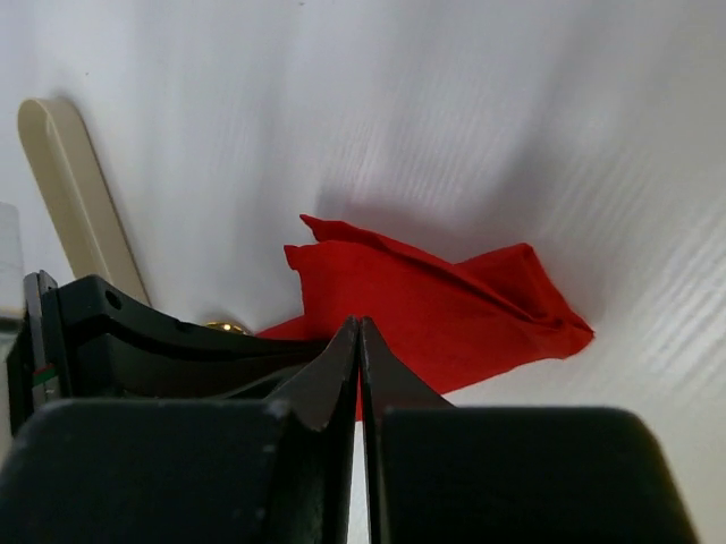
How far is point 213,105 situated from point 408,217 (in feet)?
0.407

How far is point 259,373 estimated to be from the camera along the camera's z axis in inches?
7.31

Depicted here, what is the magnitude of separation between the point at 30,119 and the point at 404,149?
0.267 metres

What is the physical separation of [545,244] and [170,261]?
23.1 centimetres

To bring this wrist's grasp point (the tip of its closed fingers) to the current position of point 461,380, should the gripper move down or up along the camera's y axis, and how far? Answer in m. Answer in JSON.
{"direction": "down", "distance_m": 0.031}

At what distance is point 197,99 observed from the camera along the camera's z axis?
0.784ft

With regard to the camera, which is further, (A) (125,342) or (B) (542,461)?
(A) (125,342)

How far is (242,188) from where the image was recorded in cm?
24.2

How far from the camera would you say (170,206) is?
276mm

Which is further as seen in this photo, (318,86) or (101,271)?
(101,271)

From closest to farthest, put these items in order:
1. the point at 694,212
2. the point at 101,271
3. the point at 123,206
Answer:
the point at 694,212, the point at 123,206, the point at 101,271

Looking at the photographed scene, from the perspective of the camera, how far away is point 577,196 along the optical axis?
0.164 m

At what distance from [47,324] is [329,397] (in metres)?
0.109

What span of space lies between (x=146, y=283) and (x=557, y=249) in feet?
0.881

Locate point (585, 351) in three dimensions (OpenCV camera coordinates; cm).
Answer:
(9.0, 3.3, 17.9)

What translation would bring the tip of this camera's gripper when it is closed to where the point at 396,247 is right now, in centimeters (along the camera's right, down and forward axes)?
(1.7, -2.8, 4.4)

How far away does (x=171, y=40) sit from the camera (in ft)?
0.775

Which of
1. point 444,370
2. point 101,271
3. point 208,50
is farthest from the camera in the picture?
point 101,271

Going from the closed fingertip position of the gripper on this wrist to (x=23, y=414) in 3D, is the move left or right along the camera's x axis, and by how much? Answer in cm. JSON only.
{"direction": "left", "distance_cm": 9.2}

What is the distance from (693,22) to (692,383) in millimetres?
123

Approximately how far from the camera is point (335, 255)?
20.6cm

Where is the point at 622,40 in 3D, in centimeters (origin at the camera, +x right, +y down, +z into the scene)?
(8.4, -7.6, 14.4)

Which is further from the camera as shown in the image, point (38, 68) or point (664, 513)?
point (38, 68)

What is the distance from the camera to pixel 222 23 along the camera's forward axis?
21.7 centimetres

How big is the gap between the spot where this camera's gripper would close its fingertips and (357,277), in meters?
0.060

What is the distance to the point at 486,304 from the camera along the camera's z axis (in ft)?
0.599

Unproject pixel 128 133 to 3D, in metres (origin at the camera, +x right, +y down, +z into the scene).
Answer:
(-0.147, -0.086, 0.275)
